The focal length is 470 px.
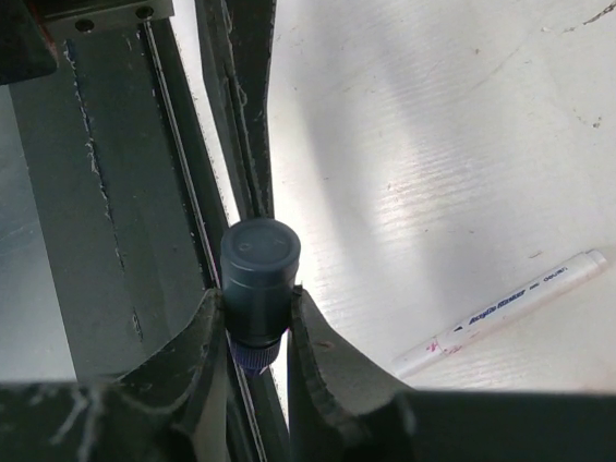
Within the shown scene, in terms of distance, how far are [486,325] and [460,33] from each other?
0.535ft

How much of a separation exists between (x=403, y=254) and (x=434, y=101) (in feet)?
0.29

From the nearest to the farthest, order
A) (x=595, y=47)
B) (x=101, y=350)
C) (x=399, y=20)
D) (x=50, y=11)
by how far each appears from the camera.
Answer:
(x=50, y=11) → (x=595, y=47) → (x=399, y=20) → (x=101, y=350)

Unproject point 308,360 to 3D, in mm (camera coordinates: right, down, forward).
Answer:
(0, 24, 89)

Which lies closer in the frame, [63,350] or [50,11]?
[50,11]

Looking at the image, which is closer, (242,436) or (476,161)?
(476,161)

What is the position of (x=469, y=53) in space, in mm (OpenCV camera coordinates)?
(89, -98, 273)

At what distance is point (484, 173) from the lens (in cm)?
27.1

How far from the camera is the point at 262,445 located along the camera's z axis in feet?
1.00

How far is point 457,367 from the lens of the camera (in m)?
0.27

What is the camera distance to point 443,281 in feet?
0.90

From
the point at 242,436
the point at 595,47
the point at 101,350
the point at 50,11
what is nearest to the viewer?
the point at 50,11

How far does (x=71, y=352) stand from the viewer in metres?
0.34

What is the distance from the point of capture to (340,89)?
0.29 m

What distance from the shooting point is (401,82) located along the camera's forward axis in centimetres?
28.2

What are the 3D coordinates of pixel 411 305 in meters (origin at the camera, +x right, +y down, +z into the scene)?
(0.060, 0.044, 0.280)

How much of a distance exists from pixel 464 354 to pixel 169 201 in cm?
21.2

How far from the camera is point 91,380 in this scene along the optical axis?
337 millimetres

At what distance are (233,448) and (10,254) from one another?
23.7 centimetres

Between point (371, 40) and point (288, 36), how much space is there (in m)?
0.05

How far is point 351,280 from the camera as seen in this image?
0.947 feet

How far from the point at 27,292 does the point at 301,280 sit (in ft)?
0.75

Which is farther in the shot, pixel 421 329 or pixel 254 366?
pixel 421 329
